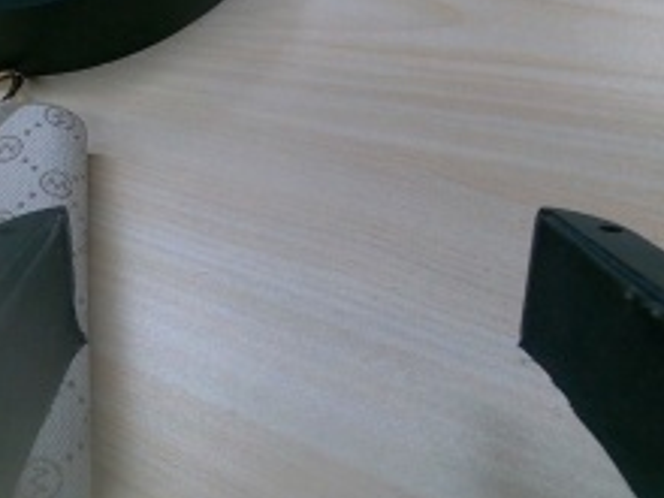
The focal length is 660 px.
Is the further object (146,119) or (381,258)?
(146,119)

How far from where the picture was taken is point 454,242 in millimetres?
163

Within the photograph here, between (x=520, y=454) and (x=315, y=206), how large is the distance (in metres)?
0.07

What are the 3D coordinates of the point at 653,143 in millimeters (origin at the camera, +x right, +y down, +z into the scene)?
(78, -26, 170)

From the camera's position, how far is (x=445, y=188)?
171 millimetres

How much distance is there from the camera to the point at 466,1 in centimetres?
20.1

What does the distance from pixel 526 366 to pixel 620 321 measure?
0.224 feet

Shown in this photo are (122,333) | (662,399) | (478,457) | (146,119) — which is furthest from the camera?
(146,119)

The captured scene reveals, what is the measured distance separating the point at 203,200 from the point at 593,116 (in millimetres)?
104

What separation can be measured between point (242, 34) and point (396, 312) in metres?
0.11

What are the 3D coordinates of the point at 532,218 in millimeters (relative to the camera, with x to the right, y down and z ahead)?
(47, -7, 164)

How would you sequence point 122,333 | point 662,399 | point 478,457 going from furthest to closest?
point 122,333
point 478,457
point 662,399

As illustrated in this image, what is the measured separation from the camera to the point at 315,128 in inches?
7.28

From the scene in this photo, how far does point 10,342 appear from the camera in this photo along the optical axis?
0.239 ft

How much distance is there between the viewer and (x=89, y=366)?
0.474 feet

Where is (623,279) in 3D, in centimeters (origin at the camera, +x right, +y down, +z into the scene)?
(3.3, 0.3, 8.2)

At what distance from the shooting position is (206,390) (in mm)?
152

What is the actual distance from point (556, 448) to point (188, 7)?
0.537 feet

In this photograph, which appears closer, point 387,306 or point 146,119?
point 387,306

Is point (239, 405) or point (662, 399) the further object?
point (239, 405)

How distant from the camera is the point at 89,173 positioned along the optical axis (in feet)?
0.61

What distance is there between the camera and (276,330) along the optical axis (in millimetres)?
158
